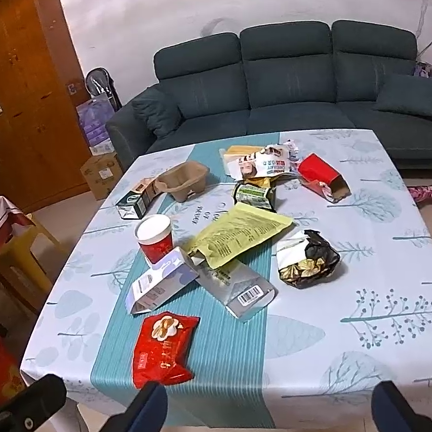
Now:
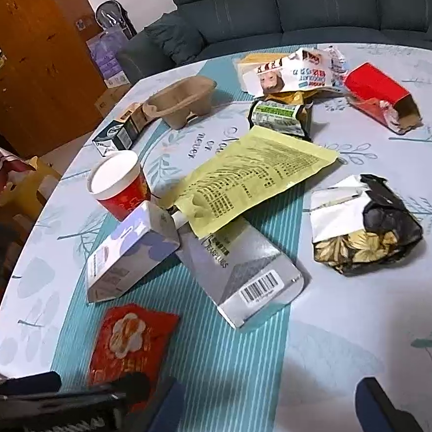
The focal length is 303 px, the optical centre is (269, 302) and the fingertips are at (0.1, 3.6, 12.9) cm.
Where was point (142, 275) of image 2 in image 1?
[172, 294]
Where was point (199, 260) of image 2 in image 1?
[212, 282]
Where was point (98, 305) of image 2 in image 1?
[137, 316]
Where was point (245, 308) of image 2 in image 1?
[242, 306]
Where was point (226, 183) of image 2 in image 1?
[227, 238]
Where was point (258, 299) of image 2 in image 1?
[249, 301]
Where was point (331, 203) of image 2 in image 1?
[287, 247]
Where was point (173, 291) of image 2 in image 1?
[193, 303]
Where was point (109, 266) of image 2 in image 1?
[152, 286]
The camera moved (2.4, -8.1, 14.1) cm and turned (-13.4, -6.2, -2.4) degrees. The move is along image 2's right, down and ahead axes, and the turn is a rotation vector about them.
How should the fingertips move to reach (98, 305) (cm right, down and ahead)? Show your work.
Match in image 1: (137, 316)
Lens distortion: too large to triangulate
Depth ~ 25.4 cm
Right of the camera ~ -16.1 cm
Down from the camera ~ 0.3 cm
Offset = (right, down, depth) - fingertips = (-16.1, 0.3, 25.4) - (0.1, 3.6, 12.9) = (-16.2, -3.3, 12.5) cm
Between the fingers? no
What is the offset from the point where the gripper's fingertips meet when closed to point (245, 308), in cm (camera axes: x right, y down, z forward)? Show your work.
Match in image 1: (242, 306)
Lens distortion: small
Corrected for the turn = (242, 306) rotated by (13.4, 6.2, 2.4) degrees = (276, 234)
Parallax in y = 234 - 308 = -74 px
Pixels from centre = 234 - 302 = -68 px
Depth = (focal length * move down - pixels from centre * move ahead) / parallax = (303 * (-8.1) - (-68) * 14.1) / (-74) = (-2454.3 - (-958.8)) / (-74) = -1495.5 / (-74) = 20.2 cm
Right of the camera = (x - centre x) * depth / focal length = (245 - 269) * 20.2 / 303 = -1.6 cm
Down from the camera = (y - centre y) * depth / focal length = (308 - 302) * 20.2 / 303 = 0.4 cm
Offset = (right, down, depth) - fingertips = (-1.6, 0.4, 20.2) - (0.1, 3.6, 12.9) = (-1.7, -3.2, 7.3) cm
Between the fingers? no
